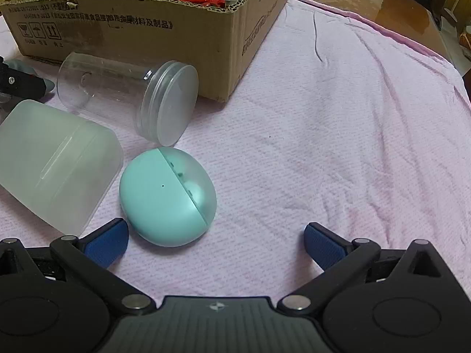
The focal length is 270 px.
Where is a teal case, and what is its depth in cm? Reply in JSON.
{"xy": [168, 193], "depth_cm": 13.6}
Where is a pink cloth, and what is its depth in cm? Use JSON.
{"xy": [348, 128], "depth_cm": 18.8}
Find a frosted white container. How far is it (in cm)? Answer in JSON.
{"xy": [57, 161], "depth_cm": 12.2}
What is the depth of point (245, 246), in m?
0.145
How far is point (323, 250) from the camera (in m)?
0.109
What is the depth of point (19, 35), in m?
0.204
